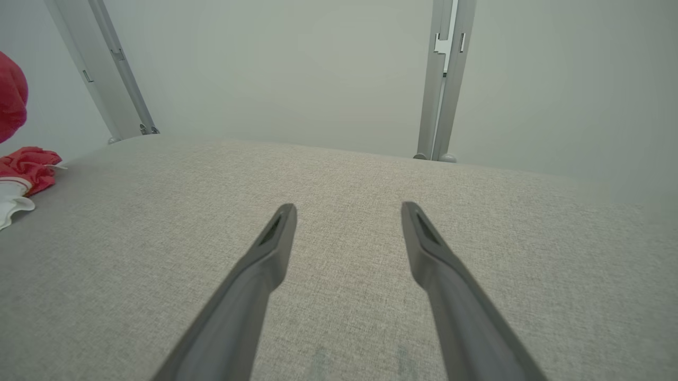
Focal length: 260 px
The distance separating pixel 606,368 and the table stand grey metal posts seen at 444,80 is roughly 551mm.
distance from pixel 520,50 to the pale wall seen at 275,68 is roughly 556mm
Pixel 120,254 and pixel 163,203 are 74mm apart.
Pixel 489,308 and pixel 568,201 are 295mm apart.
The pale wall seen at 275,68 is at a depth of 685mm.
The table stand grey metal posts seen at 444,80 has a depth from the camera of 564mm.
